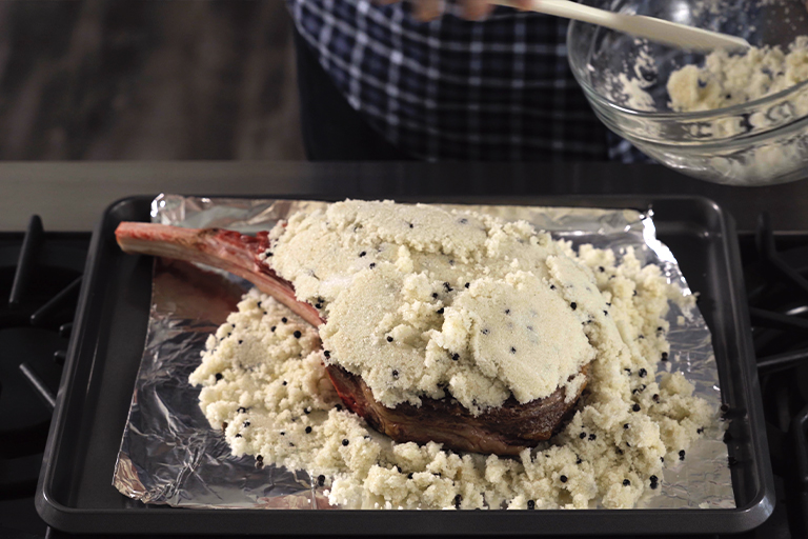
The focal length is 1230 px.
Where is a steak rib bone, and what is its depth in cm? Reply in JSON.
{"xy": [216, 255], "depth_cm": 83.4}
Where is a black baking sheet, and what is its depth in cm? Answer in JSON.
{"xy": [126, 338], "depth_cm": 81.5}
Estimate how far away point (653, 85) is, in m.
0.88
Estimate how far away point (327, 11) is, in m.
0.98
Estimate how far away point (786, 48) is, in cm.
84.9
